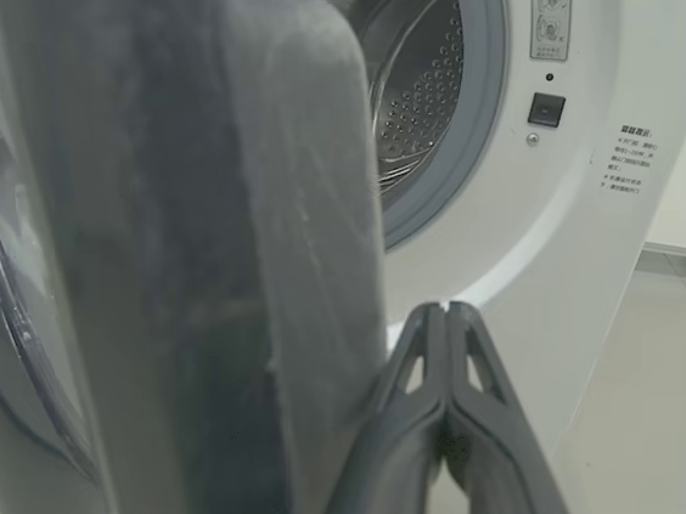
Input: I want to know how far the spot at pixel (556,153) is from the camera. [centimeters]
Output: Roughly 39.8 centimeters.
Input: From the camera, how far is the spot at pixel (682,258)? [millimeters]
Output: Roughly 1229 millimeters.
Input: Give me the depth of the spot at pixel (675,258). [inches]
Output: Roughly 48.2 inches.
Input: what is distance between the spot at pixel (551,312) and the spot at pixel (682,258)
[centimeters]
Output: Roughly 97.6 centimeters.
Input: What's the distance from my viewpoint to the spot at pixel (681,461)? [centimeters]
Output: Roughly 74.0 centimeters.
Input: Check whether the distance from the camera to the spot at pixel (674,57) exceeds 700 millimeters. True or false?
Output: False.
